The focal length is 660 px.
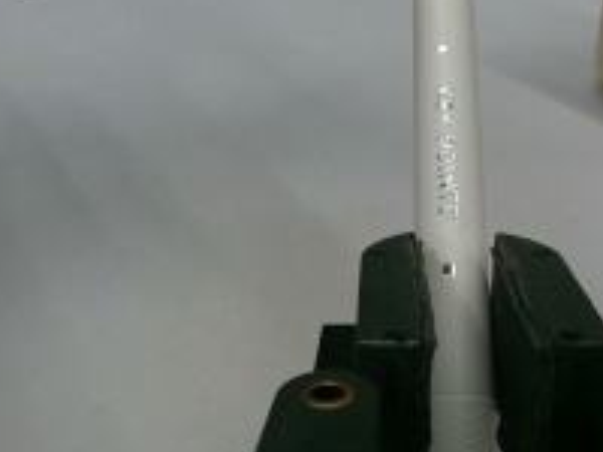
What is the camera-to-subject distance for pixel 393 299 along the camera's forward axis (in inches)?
3.10

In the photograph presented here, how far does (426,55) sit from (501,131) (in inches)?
7.46

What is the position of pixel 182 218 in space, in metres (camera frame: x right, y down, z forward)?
(-0.046, -0.003, 0.274)

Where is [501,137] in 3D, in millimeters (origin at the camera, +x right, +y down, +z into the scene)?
(89, -40, 283)

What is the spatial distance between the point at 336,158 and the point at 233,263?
72mm

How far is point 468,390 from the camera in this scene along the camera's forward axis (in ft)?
0.267

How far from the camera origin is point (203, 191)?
0.286 meters

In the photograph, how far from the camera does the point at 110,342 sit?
0.229 metres

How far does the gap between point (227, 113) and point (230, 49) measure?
0.067 metres

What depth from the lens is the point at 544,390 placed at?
68 millimetres

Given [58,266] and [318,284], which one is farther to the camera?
[58,266]

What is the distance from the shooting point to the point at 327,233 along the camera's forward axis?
0.829ft

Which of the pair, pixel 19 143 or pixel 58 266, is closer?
pixel 58 266

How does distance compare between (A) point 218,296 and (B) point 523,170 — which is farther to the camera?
(B) point 523,170

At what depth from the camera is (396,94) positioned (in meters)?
0.323

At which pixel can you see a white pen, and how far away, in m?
(447, 113), 0.099 m

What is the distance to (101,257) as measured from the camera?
0.263 metres

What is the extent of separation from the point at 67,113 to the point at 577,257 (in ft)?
0.849
